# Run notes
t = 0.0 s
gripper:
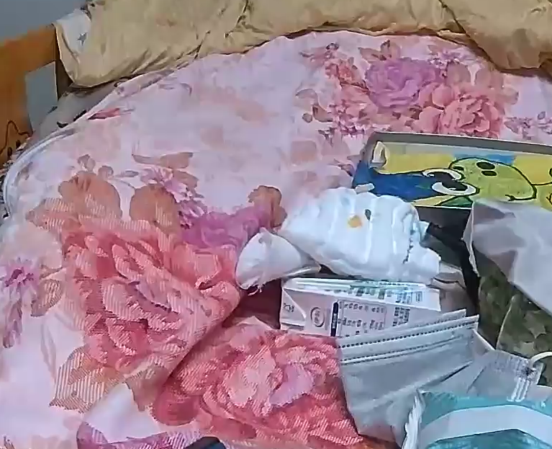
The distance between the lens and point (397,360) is 28.3 cm.
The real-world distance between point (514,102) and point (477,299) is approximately 51.0 cm.
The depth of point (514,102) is 79.8 cm.
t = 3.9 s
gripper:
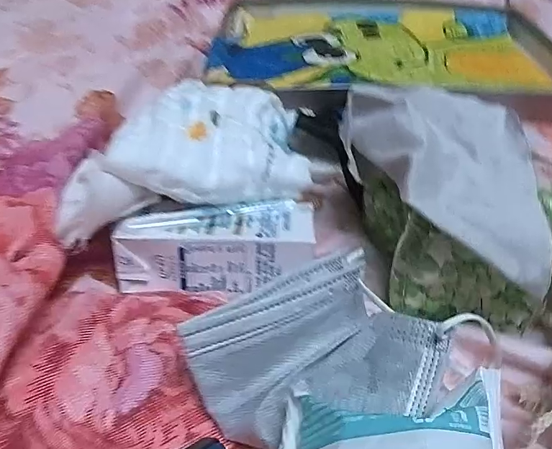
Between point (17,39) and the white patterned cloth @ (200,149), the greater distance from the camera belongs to point (17,39).
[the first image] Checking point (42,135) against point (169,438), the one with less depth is point (169,438).
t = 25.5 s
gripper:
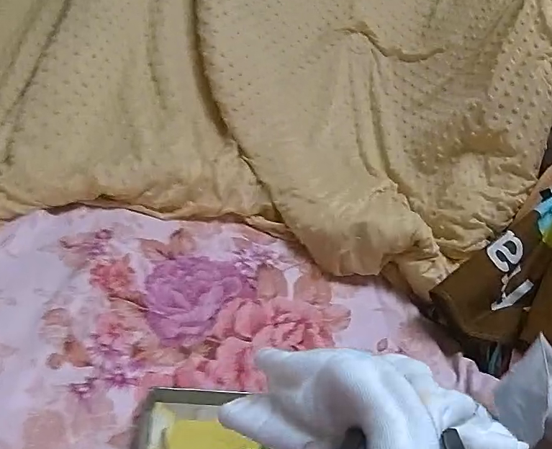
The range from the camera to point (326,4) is 96.0 cm.
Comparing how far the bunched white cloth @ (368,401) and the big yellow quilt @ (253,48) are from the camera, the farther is the big yellow quilt.
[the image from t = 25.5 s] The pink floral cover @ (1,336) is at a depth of 43.5 cm.
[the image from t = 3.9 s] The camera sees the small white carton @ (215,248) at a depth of 28.3 cm.
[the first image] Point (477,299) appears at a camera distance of 41.9 cm.
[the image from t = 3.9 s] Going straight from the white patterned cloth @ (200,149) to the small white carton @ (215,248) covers 5.8 cm.
